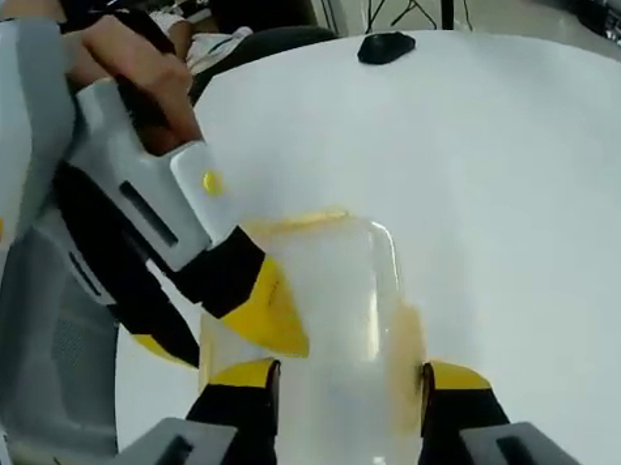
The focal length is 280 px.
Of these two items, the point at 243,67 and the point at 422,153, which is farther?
the point at 243,67

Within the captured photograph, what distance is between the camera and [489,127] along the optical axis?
0.792ft

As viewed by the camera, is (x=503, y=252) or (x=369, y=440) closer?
(x=369, y=440)

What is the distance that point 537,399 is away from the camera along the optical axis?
12.2 centimetres

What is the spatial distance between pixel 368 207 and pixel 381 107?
14.3 cm

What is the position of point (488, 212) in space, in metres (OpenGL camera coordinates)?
(0.153, 0.017, -0.202)

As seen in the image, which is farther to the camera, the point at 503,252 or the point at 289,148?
the point at 289,148

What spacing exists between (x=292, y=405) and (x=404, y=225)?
17.4 centimetres

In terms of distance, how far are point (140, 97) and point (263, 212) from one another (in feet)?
0.678

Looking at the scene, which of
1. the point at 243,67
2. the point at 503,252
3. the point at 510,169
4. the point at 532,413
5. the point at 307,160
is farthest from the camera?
the point at 243,67

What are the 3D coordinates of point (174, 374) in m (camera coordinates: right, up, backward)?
(-0.138, -0.138, -0.222)

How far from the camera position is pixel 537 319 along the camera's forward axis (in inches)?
5.90

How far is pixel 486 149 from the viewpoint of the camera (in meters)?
0.231

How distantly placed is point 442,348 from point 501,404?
0.068 meters

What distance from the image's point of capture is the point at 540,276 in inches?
6.41

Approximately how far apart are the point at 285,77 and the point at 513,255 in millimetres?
406

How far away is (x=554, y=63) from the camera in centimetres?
26.5

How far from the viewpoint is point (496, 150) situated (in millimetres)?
227

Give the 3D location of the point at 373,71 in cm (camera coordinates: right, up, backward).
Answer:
(8.5, 23.5, -34.2)

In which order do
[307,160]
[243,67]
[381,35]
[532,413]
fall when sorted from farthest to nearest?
[243,67], [381,35], [307,160], [532,413]

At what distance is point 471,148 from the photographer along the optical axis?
9.33 inches

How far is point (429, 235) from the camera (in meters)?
0.211

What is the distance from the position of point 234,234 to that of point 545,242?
0.239 m
